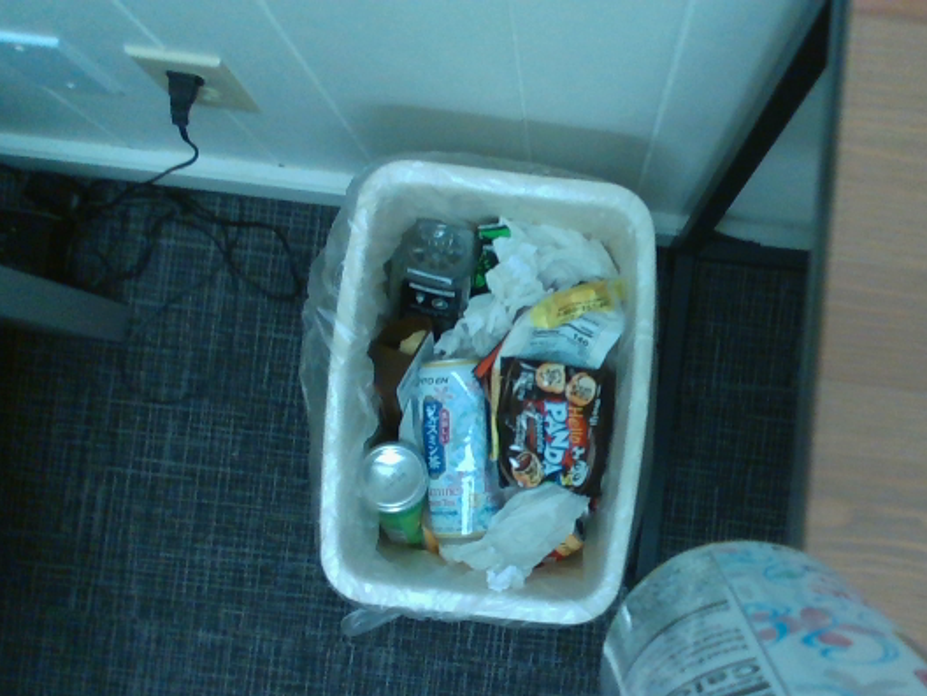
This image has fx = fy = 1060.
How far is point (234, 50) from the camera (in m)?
0.746
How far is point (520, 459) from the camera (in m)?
0.800
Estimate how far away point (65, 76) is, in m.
0.874
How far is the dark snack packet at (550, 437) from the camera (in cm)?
80.8
